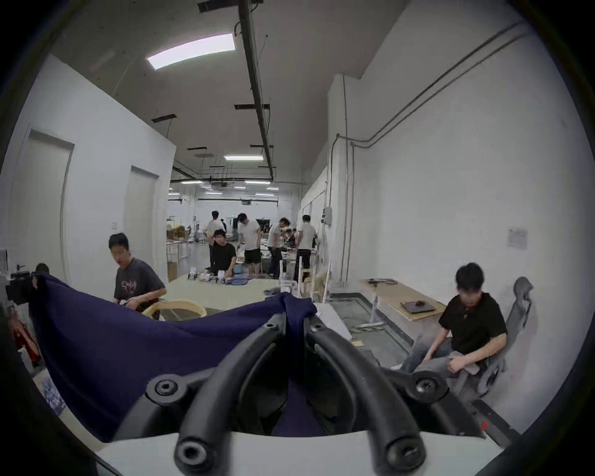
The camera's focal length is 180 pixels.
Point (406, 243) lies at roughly 6.4 ft from the camera.
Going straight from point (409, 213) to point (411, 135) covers 3.4 ft.
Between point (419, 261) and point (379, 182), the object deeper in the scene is point (379, 182).
